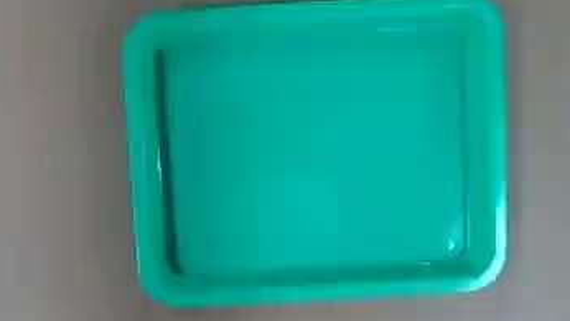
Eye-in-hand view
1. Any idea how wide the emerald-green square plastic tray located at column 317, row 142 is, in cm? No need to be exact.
34 centimetres wide.
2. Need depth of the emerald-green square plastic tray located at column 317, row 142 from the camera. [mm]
It's roughly 594 millimetres from the lens.
